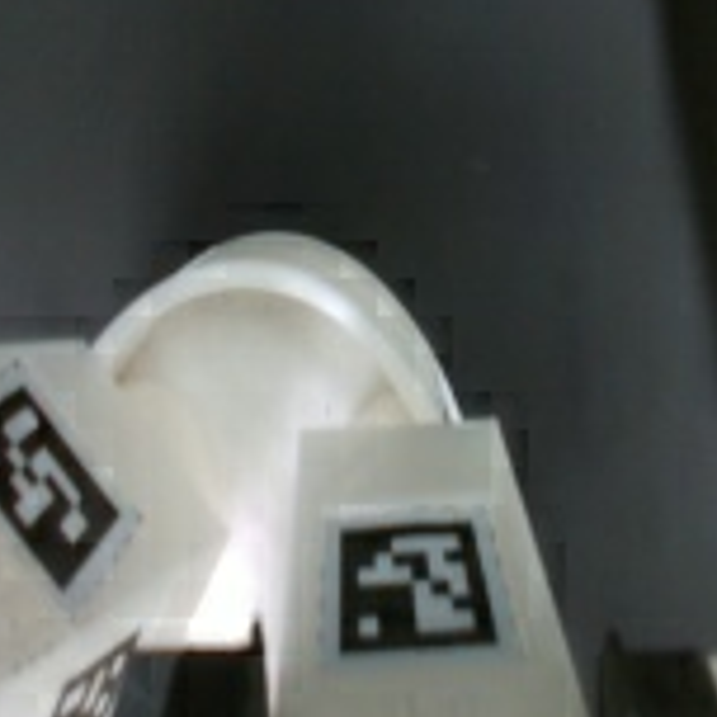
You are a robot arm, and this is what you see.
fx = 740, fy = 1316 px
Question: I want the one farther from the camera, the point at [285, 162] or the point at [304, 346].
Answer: The point at [285, 162].

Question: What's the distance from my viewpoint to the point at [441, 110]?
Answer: 16.3 cm.

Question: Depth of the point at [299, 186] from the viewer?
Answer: 16.9 cm.

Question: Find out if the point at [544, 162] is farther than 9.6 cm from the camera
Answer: Yep.

